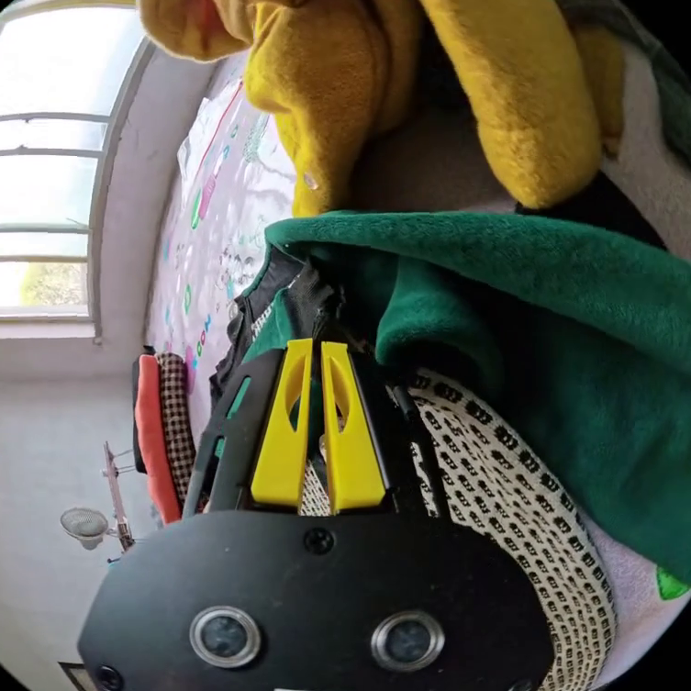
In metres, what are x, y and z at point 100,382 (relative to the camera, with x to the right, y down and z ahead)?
(-2.332, 0.375, 1.744)

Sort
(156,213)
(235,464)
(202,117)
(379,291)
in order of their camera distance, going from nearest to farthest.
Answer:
(235,464) < (379,291) < (202,117) < (156,213)

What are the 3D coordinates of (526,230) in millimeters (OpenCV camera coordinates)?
(71, -43, 81)

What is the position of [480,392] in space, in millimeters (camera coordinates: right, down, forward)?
(83, 28, 146)

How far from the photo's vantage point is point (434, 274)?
14.4 centimetres

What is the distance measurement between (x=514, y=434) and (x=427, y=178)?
20.5 cm

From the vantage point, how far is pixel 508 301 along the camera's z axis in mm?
138

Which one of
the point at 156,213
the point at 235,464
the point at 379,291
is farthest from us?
the point at 156,213

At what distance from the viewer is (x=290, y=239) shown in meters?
0.20

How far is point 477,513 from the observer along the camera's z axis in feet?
0.51

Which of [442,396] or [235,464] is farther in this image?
[442,396]

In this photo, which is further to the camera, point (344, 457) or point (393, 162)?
point (393, 162)

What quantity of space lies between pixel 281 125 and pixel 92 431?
260.7cm

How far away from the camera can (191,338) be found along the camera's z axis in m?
0.66

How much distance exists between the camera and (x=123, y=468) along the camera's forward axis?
1.35 meters

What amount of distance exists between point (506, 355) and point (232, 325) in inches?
15.84

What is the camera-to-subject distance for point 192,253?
67.9 cm

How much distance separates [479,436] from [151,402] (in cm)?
80.7

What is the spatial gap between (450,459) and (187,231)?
978mm

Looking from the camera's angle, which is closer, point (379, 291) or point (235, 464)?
point (235, 464)

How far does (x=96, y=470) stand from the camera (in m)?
1.30

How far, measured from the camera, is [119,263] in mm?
1302

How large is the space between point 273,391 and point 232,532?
50mm
